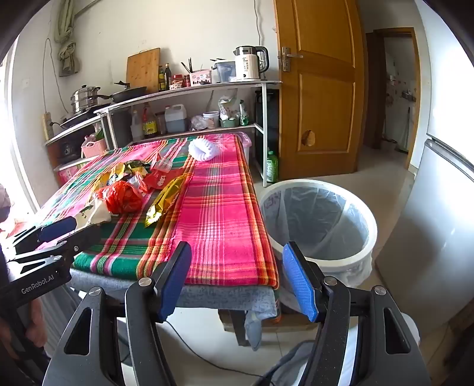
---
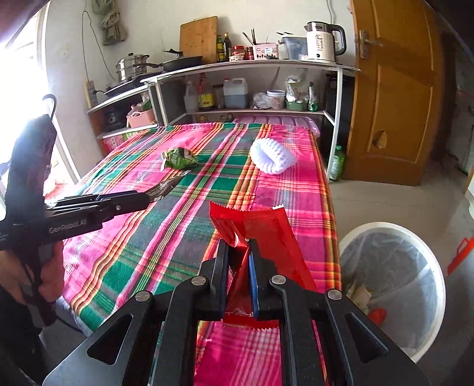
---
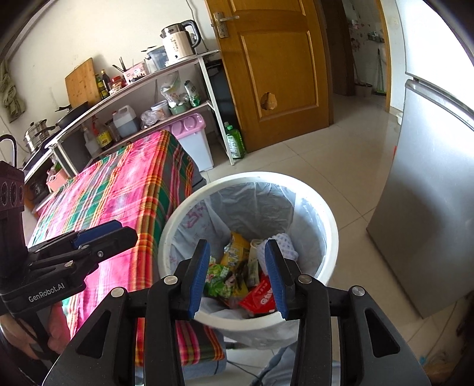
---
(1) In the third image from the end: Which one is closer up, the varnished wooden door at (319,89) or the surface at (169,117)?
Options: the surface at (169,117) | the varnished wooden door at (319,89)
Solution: the varnished wooden door at (319,89)
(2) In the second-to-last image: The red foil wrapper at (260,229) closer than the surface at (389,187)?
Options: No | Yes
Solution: Yes
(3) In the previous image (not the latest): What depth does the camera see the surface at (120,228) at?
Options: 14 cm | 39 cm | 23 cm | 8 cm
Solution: 23 cm
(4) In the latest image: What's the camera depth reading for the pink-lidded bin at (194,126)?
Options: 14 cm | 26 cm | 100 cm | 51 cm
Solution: 100 cm
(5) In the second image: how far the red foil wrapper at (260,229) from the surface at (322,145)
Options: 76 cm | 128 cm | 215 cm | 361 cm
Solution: 128 cm
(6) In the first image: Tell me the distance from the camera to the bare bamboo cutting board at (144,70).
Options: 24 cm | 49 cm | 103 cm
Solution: 103 cm
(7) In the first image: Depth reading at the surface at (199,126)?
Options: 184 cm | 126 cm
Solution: 126 cm
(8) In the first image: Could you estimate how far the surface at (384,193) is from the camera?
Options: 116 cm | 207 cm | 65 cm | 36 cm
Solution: 116 cm
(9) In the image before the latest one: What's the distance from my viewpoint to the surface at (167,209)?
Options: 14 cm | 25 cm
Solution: 25 cm
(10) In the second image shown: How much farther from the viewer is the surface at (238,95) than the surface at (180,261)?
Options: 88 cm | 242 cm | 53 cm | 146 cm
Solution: 88 cm
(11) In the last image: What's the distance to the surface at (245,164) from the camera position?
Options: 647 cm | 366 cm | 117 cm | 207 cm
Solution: 117 cm
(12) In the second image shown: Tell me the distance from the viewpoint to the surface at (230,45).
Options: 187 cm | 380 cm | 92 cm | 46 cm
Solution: 92 cm
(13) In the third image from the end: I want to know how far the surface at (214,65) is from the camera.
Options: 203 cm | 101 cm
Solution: 101 cm
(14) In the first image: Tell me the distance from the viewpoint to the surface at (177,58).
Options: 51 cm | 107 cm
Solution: 107 cm
